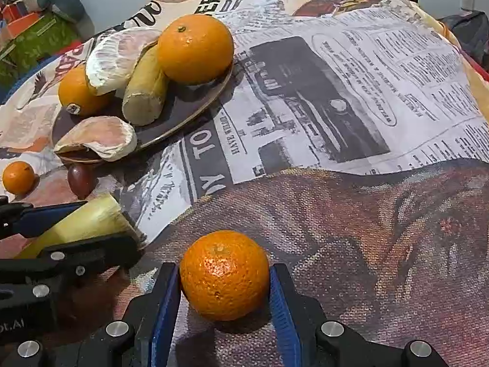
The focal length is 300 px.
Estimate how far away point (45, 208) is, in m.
0.168
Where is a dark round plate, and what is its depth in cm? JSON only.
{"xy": [185, 102], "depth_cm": 25.1}
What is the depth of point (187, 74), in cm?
23.3
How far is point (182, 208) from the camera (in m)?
0.182
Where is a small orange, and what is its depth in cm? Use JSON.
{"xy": [225, 277], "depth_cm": 10.9}
